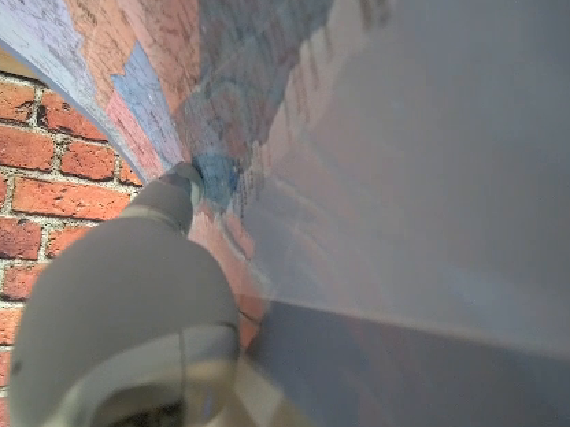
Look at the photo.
viewer distance to the spot at 15,238 = 17.6 inches
point-to-point distance the spot at 97,174–the spot at 91,210 = 2.4 inches
lens-to-spot at 39,231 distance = 18.3 inches
